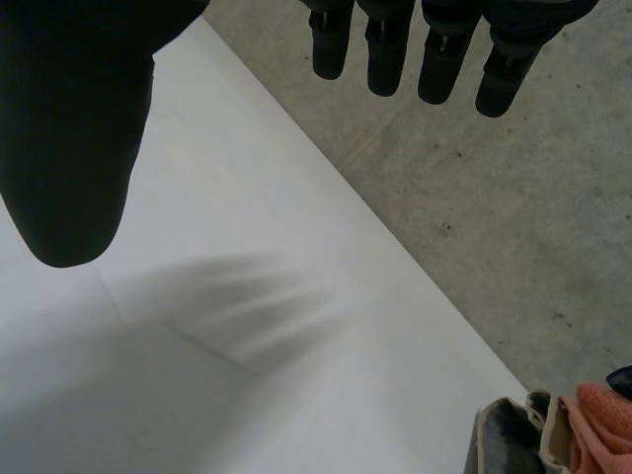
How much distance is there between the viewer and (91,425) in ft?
0.464

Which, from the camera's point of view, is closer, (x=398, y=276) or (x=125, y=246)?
(x=125, y=246)

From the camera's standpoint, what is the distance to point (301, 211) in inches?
17.08

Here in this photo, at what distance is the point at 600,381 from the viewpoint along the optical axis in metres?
0.540

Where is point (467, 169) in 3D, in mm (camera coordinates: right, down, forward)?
(247, -103, 620)

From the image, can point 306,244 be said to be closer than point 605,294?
Yes

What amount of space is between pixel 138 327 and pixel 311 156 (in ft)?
1.672

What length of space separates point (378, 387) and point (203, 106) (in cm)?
35.9

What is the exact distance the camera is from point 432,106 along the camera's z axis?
64.3 cm

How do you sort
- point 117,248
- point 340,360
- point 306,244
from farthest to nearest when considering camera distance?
1. point 306,244
2. point 340,360
3. point 117,248

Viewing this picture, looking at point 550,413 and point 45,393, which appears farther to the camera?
point 550,413

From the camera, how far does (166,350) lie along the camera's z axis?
18.6cm

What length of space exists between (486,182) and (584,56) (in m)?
0.211

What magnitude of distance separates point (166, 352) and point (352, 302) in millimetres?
207

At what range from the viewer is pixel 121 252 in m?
0.209

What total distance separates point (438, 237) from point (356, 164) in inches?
7.69

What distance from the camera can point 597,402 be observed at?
293mm

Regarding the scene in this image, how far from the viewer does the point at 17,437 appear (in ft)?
0.410

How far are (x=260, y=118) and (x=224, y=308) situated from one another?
16.49 inches

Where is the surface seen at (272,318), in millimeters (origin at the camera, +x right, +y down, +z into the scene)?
(-27, 57, 260)

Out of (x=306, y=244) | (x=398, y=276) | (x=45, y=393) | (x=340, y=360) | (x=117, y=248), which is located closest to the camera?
(x=45, y=393)

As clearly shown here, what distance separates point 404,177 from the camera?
0.668 meters

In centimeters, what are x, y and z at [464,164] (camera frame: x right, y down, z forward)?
(24.3, -11.1, 62.1)
